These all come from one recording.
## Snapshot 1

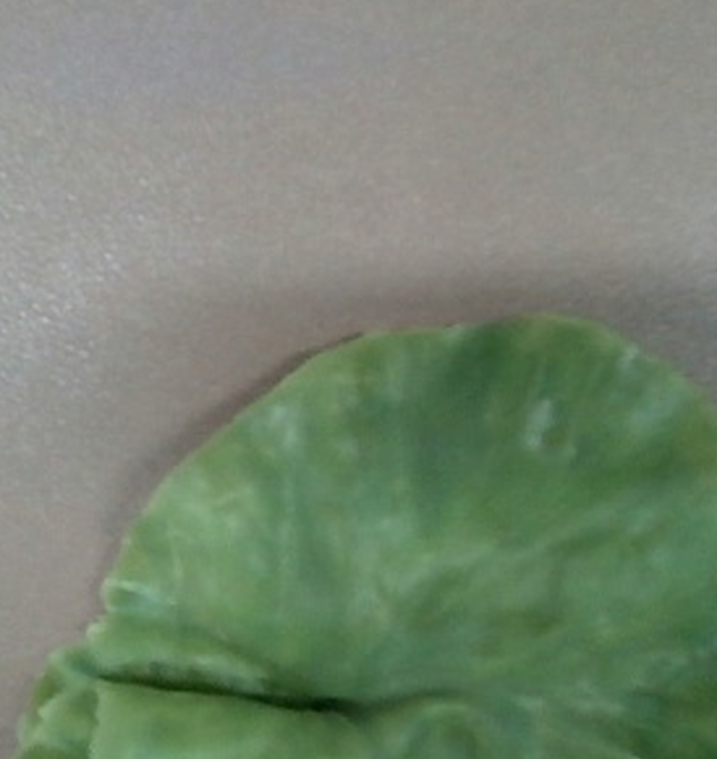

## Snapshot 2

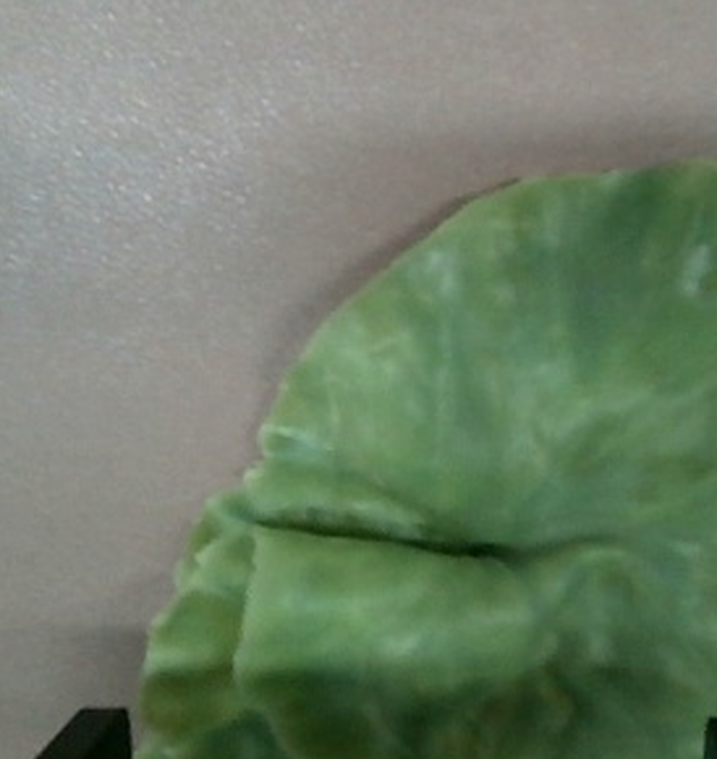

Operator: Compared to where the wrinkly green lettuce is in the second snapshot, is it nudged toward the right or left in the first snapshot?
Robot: Left
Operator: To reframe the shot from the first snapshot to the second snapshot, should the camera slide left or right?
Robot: Left
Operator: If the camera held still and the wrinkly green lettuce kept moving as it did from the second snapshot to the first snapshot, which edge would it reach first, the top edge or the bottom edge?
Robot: The bottom edge
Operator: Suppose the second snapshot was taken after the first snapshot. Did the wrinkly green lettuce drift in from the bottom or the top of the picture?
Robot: The bottom
